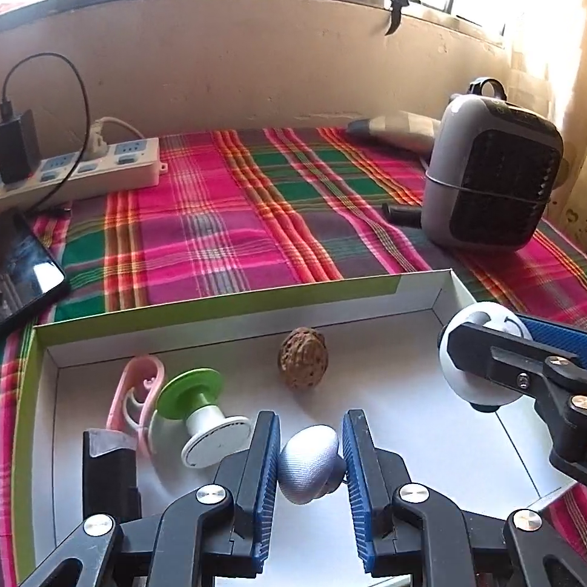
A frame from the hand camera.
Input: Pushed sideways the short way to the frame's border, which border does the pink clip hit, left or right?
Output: Left.
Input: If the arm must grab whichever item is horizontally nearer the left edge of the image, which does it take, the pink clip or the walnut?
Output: The pink clip.
